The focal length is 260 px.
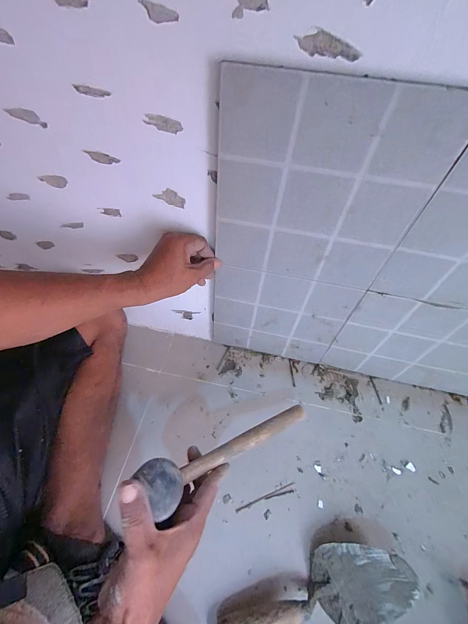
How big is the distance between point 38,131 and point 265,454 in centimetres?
62.3

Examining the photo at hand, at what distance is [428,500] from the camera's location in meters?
0.472

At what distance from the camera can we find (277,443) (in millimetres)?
512

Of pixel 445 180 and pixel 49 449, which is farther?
pixel 49 449

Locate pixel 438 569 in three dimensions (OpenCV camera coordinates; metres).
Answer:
(0.311, 0.391, 0.418)

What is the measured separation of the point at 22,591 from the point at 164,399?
30.0cm

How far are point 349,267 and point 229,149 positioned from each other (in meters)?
0.235

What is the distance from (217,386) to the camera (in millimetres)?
574

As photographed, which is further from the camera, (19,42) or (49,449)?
(49,449)

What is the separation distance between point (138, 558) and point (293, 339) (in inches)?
16.62

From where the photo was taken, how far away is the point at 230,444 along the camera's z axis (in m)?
0.369

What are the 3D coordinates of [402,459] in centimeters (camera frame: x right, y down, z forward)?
(31.5, 27.5, 51.0)

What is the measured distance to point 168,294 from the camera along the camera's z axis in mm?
386

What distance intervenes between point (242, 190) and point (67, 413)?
1.382 feet

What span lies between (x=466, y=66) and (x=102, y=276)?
0.436 m

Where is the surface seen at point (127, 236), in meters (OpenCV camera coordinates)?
(-0.186, -0.133, 0.450)

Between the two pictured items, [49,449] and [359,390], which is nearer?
[49,449]

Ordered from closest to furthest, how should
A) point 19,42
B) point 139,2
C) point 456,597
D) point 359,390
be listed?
point 139,2 < point 19,42 < point 456,597 < point 359,390

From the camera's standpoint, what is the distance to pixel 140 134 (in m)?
0.322

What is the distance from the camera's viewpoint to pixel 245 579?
0.394 m

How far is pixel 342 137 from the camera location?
273 millimetres

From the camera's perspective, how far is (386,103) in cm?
24.8

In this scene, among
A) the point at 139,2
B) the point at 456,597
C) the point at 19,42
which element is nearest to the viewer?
the point at 139,2
